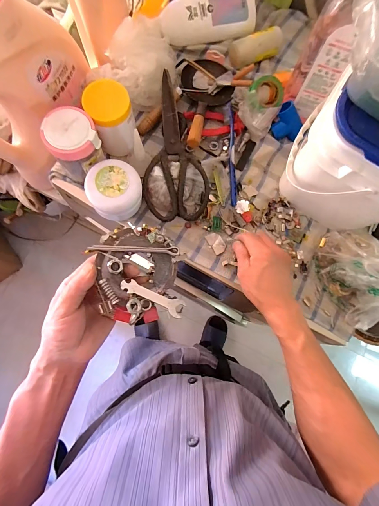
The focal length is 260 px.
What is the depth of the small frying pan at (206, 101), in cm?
47.1
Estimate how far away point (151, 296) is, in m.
0.316
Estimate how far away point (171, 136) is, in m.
0.437
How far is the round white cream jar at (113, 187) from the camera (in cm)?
42.2
